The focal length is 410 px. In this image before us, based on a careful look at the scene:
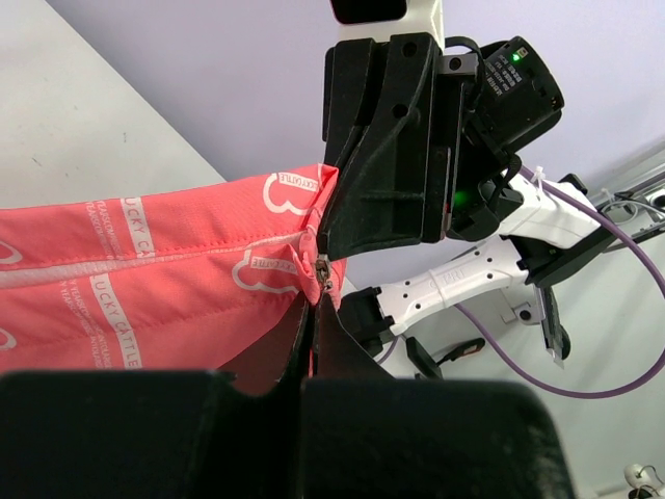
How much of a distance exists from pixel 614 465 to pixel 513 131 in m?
1.725

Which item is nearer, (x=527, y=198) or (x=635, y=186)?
(x=527, y=198)

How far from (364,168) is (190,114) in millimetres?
582

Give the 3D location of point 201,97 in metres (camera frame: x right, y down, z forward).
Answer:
(-0.207, -0.247, 0.645)

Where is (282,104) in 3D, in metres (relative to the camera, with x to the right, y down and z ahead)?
(-0.080, -0.241, 0.663)

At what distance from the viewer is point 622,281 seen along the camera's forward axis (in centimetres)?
109.7

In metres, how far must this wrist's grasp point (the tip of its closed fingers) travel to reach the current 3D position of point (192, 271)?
0.048

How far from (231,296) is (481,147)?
199 mm

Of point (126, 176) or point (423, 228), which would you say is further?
point (126, 176)

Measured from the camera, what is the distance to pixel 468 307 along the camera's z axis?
101.5cm

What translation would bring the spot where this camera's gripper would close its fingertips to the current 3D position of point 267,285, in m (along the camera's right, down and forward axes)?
(-0.019, -0.005, 0.012)

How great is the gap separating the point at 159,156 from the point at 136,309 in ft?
1.626

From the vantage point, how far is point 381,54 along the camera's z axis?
0.631 feet

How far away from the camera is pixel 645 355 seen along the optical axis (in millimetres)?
1275

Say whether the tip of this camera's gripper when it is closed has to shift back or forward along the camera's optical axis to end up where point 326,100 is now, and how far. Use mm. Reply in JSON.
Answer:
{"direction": "forward", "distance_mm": 49}

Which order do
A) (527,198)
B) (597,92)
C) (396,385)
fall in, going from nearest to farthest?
1. (396,385)
2. (527,198)
3. (597,92)

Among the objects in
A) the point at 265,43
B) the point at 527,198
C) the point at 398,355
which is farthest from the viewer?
the point at 398,355

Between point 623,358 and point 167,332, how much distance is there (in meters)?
1.525

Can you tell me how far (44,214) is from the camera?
146mm

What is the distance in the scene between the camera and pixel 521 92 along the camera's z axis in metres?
0.244

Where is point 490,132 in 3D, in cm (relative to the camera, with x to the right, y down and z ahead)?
(10.3, -7.7, 26.0)

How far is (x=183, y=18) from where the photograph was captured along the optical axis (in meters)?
0.576

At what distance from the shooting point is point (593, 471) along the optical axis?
1458 mm

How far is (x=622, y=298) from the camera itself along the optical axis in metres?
1.136

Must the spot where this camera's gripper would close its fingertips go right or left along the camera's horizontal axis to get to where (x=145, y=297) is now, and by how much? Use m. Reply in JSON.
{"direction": "left", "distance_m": 0.064}

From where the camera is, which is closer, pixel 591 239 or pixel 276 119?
pixel 591 239

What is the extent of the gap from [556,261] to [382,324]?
0.231 metres
